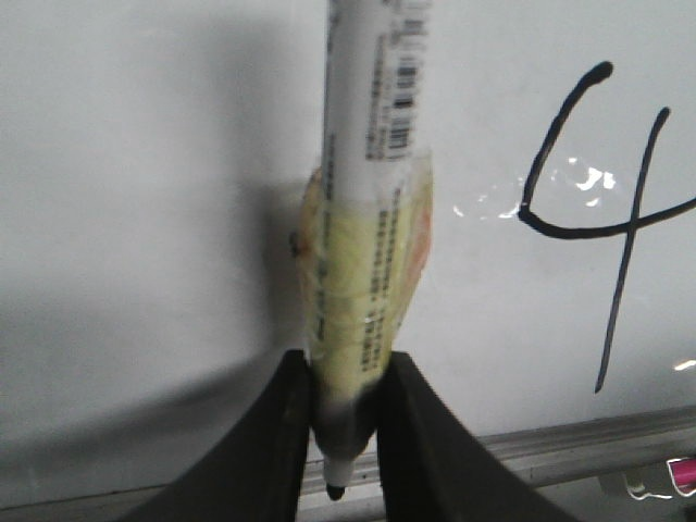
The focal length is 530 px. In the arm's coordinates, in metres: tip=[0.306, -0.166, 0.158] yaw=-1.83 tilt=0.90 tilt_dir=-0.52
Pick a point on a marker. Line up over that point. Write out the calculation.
Marker: pixel (370, 216)
Where the gripper would land: (346, 391)
Gap right in the image: about -0.011 m (as if seen from straight overhead; perspective puts the point's pixel right of the landing spot)
Gap up in the image: about 0.020 m
Image right, in the arm's axes = (cos(yaw), sin(yaw)) = (cos(-1.83), sin(-1.83)) = (-0.256, -0.967)
Image up, in the arm's axes = (-sin(yaw), cos(yaw)) = (0.967, -0.256)
Move = gap right * image right + gap up * image up = -0.011 * (-0.256, -0.967) + 0.020 * (0.967, -0.256) = (0.022, 0.006) m
Goal = tip + move = (0.306, -0.166) + (0.022, 0.006) = (0.328, -0.160) m
Distance to move = sqrt(0.022^2 + 0.006^2) = 0.023 m
Lined up to begin with (within 0.02 m)? 0.023 >= 0.02, so no
